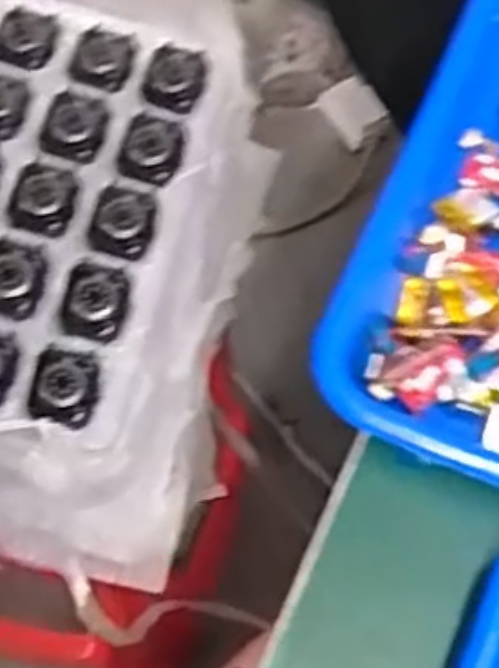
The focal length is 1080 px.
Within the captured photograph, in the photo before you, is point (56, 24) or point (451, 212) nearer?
point (451, 212)

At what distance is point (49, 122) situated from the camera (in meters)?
0.659

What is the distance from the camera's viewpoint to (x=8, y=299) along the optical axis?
2.004 feet

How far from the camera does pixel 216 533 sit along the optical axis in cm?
113.9

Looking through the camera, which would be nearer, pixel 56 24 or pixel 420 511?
pixel 420 511

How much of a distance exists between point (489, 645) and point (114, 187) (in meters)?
0.371

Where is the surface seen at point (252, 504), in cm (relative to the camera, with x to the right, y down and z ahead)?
(0.3, 18.5, 116.5)

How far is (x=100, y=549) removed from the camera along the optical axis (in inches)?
24.56

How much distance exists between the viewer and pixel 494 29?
510 mm

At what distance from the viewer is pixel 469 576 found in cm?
39.8

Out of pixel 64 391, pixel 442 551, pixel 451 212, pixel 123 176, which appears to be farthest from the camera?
pixel 123 176

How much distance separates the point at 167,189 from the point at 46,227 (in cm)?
7.5

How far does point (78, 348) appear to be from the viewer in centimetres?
60.1

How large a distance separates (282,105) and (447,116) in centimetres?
91.6

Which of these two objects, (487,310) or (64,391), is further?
(64,391)

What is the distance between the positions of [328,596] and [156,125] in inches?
14.12

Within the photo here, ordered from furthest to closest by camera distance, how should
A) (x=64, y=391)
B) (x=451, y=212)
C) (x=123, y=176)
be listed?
(x=123, y=176) → (x=64, y=391) → (x=451, y=212)

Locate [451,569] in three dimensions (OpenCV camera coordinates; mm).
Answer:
(75, 88, 399)

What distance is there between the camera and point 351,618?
1.320 ft

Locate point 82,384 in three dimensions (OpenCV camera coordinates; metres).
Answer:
(-0.092, 0.028, 0.592)

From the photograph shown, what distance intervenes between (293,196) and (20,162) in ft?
2.155

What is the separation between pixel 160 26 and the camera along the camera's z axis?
2.299 ft

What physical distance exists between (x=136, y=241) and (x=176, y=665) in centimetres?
54.6
